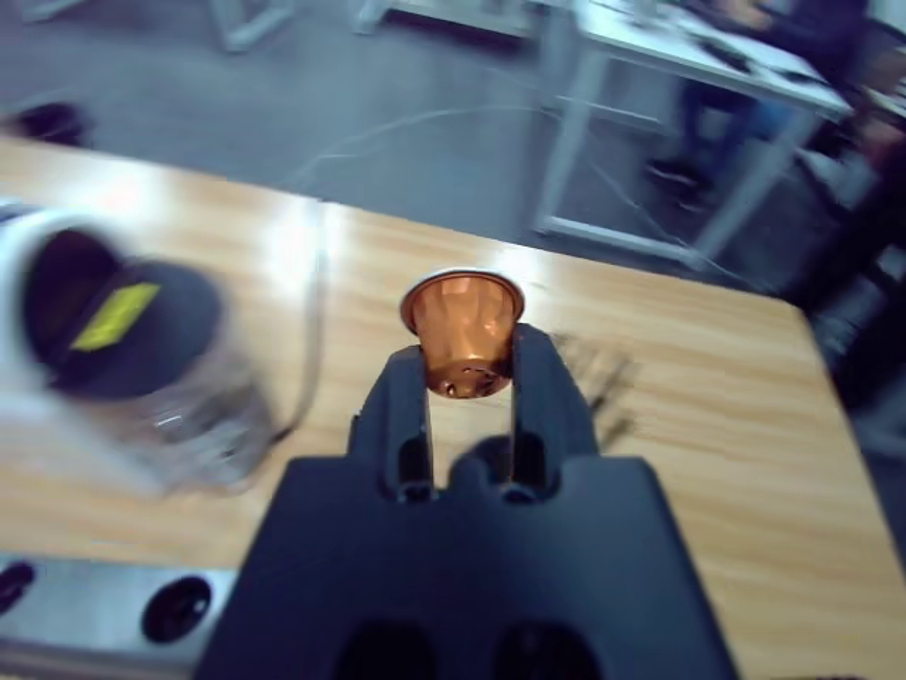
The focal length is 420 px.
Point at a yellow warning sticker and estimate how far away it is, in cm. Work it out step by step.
Pixel: (121, 310)
Endpoints: (89, 351), (141, 284)
Apparent size = √((141 - 89)² + (351 - 284)²) = 85 px
True size ≈ 4.8 cm
Distance from the camera = focal length × true size / apparent size = 420 × 4.8 / 85 = 23.7 cm
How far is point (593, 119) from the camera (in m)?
2.538
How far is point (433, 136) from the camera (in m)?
2.136
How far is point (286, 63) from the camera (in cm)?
235.9
